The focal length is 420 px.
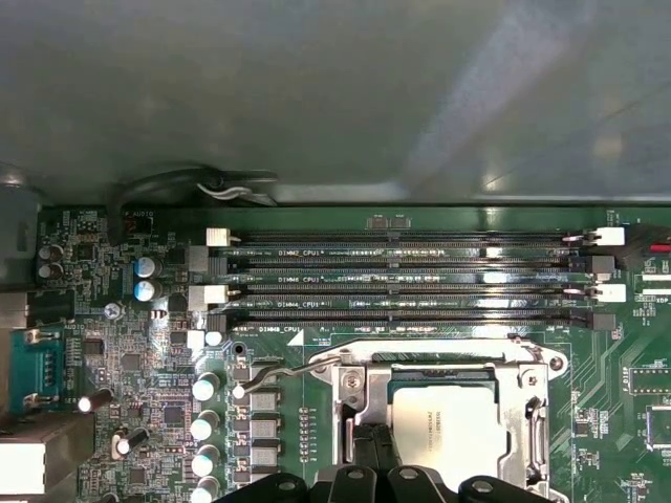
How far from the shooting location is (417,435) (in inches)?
6.14

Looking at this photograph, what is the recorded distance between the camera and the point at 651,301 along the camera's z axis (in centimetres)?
16.6

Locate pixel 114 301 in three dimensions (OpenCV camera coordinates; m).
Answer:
(-0.088, 0.018, 0.164)

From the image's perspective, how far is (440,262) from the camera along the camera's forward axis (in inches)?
6.45

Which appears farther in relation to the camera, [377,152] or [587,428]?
[587,428]

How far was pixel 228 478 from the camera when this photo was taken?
163 mm

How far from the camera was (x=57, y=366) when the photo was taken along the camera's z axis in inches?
6.31

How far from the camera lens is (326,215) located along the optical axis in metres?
0.164

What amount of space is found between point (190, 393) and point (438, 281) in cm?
10.8

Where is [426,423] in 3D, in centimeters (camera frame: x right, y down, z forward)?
(3.4, 6.3, 15.6)

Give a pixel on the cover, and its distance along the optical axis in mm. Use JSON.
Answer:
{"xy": [538, 425], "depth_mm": 159}

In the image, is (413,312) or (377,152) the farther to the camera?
(413,312)

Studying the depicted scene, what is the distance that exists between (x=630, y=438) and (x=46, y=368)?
23.1 cm

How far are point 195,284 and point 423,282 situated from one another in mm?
90

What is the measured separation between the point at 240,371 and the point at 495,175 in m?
0.117

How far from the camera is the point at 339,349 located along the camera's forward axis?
163 mm

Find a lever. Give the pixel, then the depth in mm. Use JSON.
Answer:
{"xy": [297, 370], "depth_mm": 153}

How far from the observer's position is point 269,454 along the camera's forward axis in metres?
0.156

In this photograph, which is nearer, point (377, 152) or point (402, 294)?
point (377, 152)

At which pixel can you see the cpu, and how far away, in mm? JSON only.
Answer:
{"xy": [449, 418], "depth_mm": 156}
